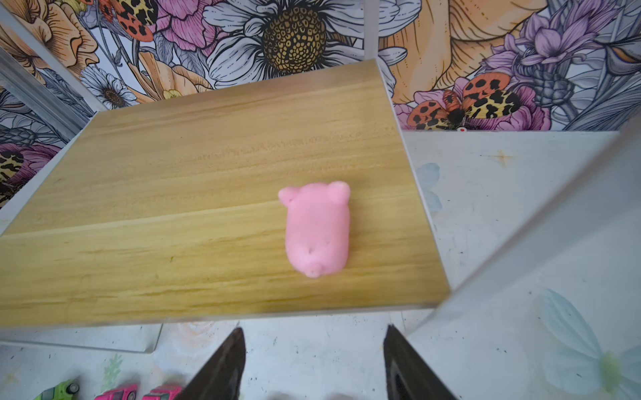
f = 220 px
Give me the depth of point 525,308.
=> about 0.225 m
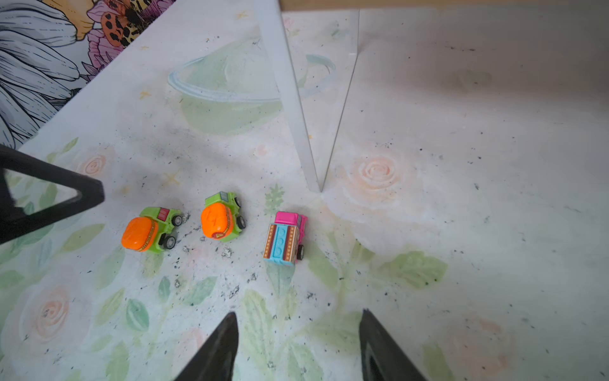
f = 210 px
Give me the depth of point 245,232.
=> about 0.220 m
